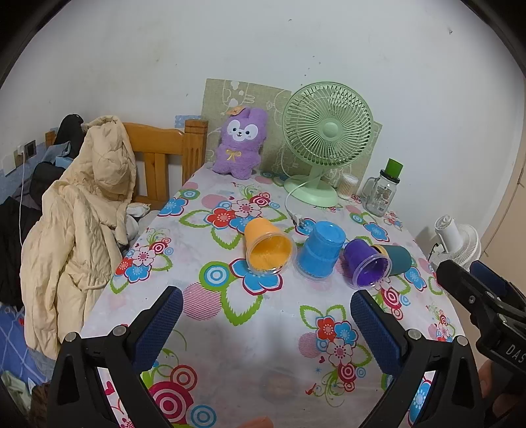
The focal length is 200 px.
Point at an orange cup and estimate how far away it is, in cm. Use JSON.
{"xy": [269, 247], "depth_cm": 33.6}
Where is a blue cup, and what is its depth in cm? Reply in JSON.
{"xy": [318, 254], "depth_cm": 29.8}
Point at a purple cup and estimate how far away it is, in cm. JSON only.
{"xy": [360, 252], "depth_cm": 31.6}
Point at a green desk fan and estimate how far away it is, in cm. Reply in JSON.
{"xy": [327, 120], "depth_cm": 37.4}
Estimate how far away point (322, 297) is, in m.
0.29
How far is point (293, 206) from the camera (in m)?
0.51
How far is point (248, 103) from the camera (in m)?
0.54
